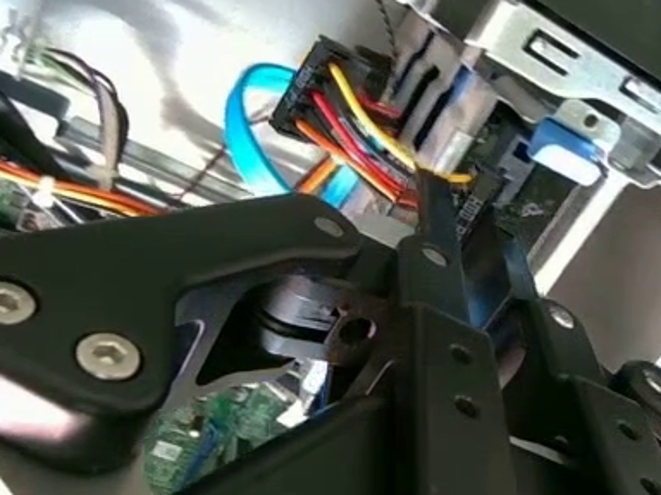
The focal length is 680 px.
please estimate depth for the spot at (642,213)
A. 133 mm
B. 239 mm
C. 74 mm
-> B.
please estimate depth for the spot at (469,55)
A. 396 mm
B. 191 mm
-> B.
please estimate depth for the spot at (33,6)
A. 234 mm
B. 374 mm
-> A.
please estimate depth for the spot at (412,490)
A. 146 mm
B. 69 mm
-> B.
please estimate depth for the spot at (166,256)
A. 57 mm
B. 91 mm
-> B.
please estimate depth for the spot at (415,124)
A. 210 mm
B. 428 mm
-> A.
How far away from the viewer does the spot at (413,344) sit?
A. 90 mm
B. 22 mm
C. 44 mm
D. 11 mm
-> A.
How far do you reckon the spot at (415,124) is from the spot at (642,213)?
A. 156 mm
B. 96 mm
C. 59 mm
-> B.
